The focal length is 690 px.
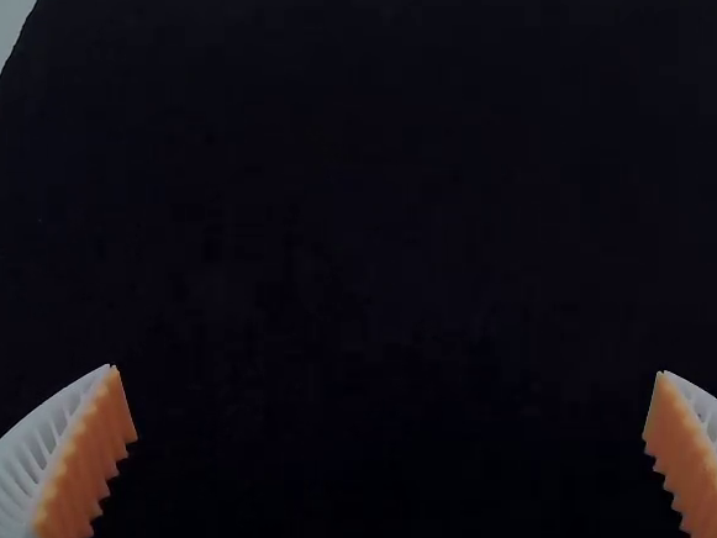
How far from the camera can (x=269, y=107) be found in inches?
11.22

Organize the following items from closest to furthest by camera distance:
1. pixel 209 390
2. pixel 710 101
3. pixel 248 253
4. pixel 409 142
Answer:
pixel 209 390 < pixel 248 253 < pixel 409 142 < pixel 710 101

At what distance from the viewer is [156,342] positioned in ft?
0.701

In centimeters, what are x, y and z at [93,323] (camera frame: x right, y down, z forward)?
(-9.1, 1.9, 21.6)

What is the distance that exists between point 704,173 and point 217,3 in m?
0.266

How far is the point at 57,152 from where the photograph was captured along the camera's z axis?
0.265 metres

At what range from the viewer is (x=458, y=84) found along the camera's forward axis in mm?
303

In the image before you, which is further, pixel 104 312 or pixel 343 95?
pixel 343 95

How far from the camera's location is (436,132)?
28.1cm

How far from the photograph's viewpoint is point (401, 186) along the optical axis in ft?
0.857

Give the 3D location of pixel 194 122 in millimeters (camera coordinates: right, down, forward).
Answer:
(-71, -62, 278)

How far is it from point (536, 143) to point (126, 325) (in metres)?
0.183

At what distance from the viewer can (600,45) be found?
0.339 meters

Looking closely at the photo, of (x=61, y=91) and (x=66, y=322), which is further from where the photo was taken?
(x=61, y=91)

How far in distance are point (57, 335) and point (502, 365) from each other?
15.1 centimetres

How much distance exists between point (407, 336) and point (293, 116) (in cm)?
11.5

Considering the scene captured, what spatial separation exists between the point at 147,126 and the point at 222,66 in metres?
0.051

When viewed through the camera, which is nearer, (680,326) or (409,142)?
(680,326)

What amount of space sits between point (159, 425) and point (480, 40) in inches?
9.65

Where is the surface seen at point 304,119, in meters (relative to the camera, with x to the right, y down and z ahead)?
(-0.023, -0.063, 0.282)

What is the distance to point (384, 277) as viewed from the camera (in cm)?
23.5

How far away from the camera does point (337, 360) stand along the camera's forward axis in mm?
214

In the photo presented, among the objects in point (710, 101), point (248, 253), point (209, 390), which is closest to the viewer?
point (209, 390)
